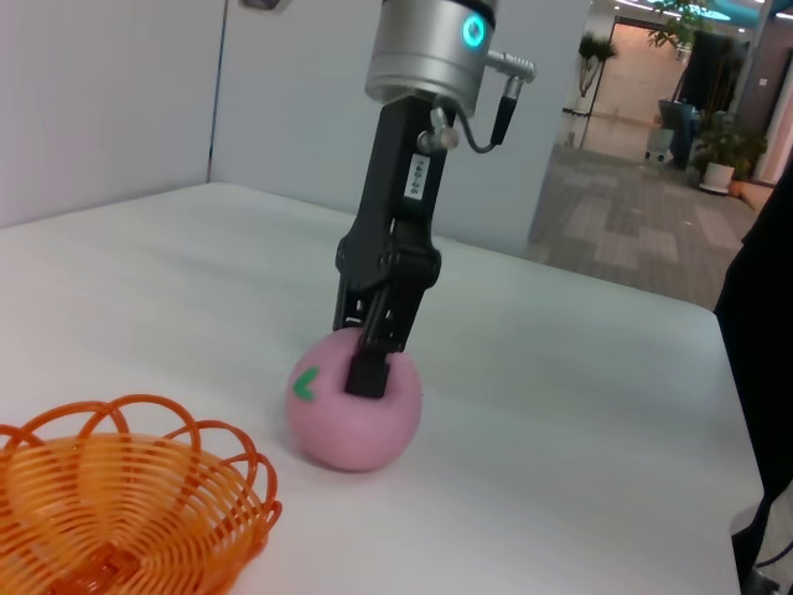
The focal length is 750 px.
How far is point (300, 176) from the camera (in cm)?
89.3
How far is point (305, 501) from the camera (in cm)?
35.5
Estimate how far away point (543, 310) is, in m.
0.68
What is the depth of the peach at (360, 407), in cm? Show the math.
True size ≈ 6.9 cm
Edge pixels: (292, 371), (414, 435)
Size in the image = √((414 − 292)² + (435 − 371)²) = 138 px
Distance from the camera = focal length × true size / size in the image = 750 × 6.9 / 138 = 37.5 cm
